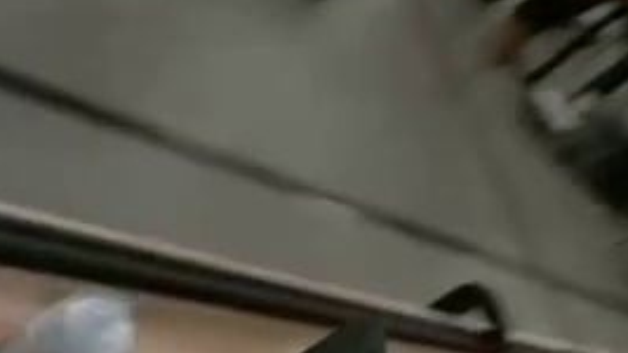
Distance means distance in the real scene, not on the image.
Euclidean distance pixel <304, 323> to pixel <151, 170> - 1.4 meters
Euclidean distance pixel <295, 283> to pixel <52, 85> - 1.5 meters
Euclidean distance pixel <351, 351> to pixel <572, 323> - 2.8 meters
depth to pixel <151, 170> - 1.9 meters
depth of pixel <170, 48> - 2.2 meters
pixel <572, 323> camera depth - 2.6 meters
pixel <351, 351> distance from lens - 0.1 meters
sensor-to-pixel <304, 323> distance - 0.5 meters
